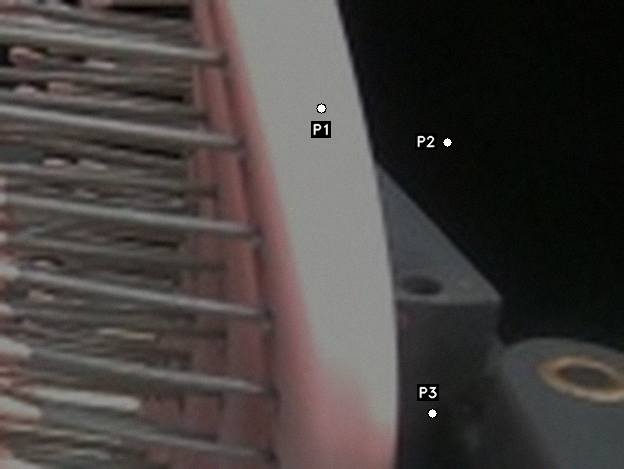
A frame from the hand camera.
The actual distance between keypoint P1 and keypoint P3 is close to 27mm.
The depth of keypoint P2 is 1338mm.
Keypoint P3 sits 89mm from the camera.
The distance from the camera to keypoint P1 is 79mm.
